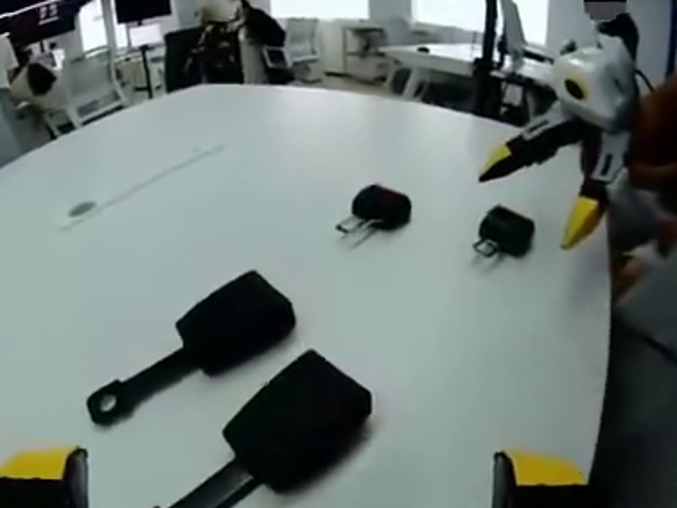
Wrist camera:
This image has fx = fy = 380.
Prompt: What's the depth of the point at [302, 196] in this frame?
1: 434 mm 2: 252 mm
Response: 1

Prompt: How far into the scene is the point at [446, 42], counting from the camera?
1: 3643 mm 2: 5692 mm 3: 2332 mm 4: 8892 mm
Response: 1

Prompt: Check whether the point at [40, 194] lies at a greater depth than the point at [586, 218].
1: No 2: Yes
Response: 2

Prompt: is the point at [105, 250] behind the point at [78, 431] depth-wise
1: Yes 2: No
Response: 1

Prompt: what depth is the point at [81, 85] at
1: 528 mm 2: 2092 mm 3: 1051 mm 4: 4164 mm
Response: 2

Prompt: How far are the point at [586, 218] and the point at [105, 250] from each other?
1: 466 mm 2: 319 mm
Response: 1

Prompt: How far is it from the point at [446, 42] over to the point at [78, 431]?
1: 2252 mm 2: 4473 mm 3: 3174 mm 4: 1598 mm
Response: 2

